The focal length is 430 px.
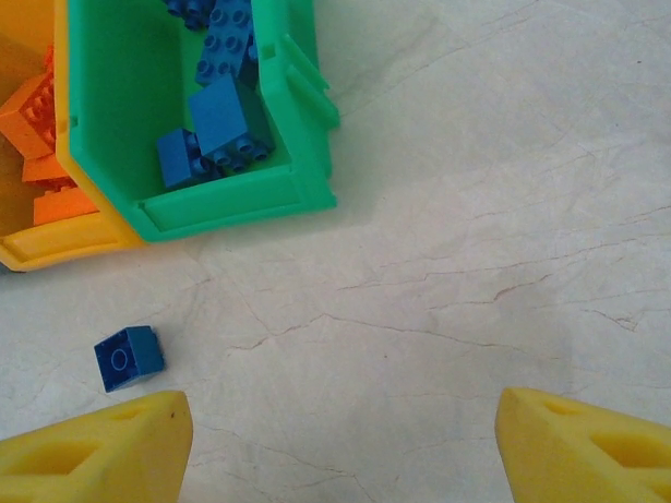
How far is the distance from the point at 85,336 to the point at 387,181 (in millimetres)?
246

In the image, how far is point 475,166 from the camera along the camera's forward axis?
216 mm

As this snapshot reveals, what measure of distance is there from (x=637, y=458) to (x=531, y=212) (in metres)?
0.15

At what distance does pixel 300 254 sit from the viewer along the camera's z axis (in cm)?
24.9

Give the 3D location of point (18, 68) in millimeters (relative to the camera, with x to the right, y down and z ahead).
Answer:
(-231, -134, 309)

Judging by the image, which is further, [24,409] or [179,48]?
[24,409]

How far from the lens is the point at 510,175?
0.21 m

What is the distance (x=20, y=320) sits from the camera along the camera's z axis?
0.34 m

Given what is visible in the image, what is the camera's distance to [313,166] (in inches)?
7.79

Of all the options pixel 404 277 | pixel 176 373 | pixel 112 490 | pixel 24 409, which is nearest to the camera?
pixel 112 490

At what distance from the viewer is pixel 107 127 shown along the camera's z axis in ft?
0.74

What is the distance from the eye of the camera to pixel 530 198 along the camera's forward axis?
20.5 centimetres

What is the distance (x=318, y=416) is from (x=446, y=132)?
0.551ft

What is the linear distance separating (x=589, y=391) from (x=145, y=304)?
264 millimetres

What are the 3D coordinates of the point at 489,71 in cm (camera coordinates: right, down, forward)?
(7.9, -9.2, 21.7)

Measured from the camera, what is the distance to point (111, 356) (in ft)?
0.90

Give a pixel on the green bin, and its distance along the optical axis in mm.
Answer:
(210, 200), 224 mm
